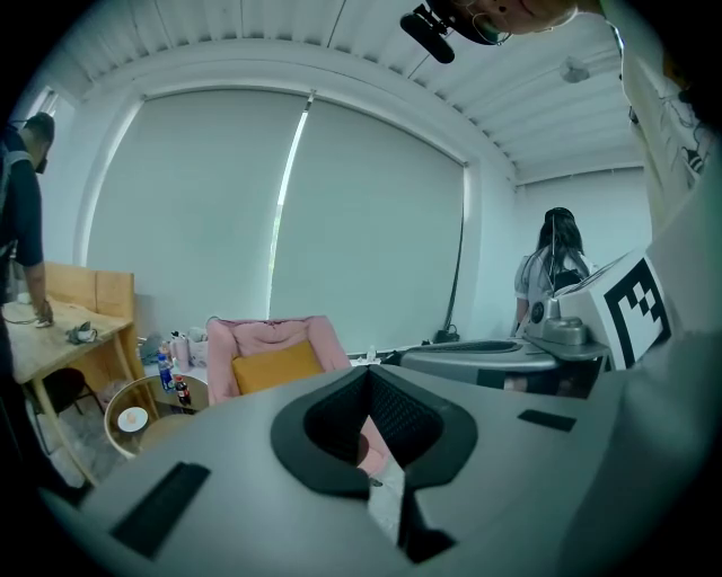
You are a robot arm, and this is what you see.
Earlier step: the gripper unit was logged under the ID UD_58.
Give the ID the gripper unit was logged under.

UD_58

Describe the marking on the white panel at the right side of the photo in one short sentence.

It has a black and white square marker pattern, like a fiducial tag.

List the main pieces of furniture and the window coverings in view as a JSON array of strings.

["table", "armchair", "round side table", "window blinds"]

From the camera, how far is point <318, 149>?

The camera is 104.4 cm from point <318, 149>.

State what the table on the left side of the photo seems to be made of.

Light-coloured wood

